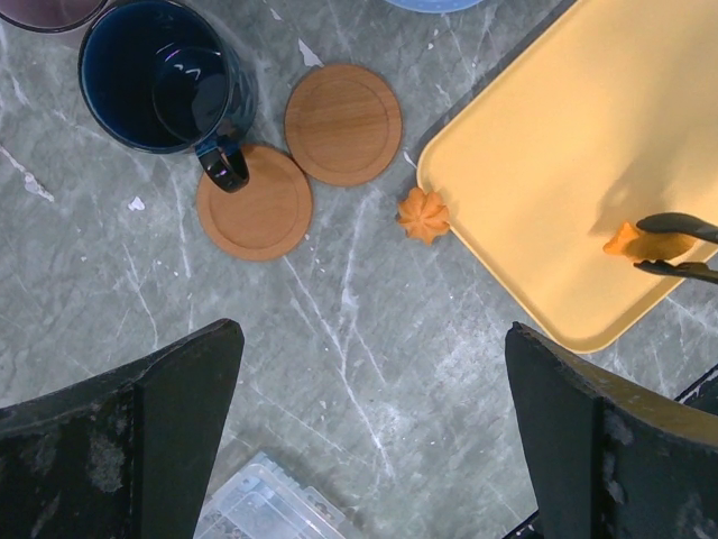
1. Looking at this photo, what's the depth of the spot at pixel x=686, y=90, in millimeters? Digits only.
357
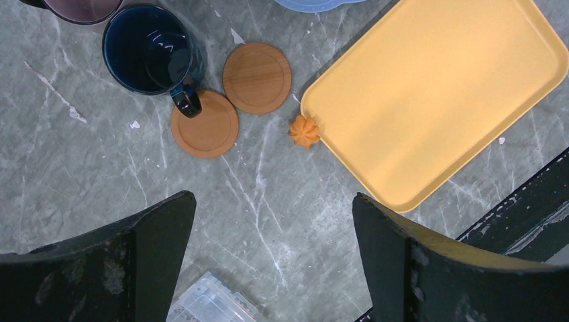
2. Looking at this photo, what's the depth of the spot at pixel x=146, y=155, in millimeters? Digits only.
395
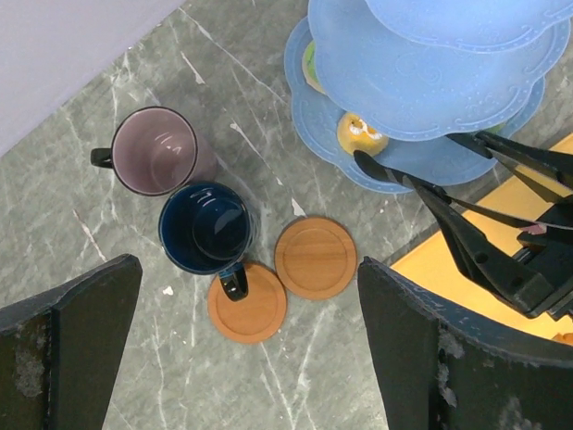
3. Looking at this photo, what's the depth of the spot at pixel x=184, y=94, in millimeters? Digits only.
472
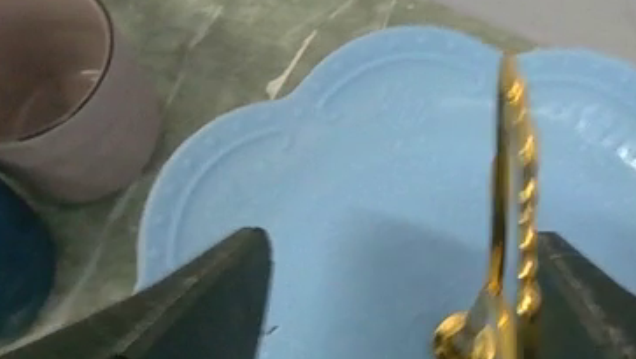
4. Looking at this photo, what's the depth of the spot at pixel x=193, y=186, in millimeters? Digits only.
185
